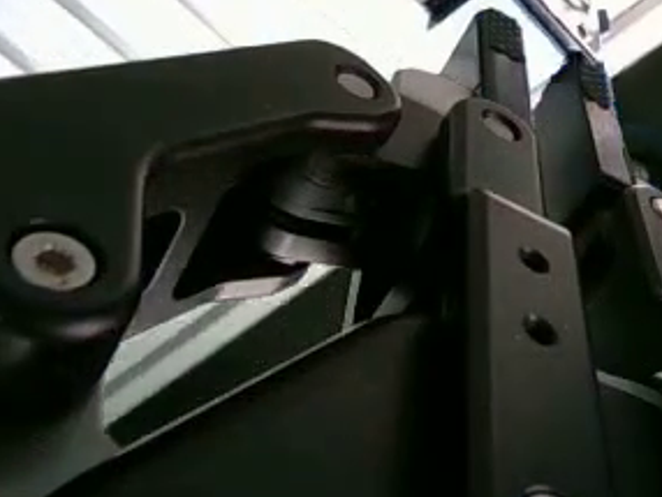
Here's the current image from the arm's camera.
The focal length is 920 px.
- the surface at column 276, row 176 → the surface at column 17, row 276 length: 4 cm
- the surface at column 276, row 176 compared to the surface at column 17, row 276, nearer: the surface at column 17, row 276
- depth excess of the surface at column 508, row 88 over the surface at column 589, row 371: 5 cm
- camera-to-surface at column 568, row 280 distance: 9 cm
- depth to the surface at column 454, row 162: 11 cm
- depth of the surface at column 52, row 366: 7 cm
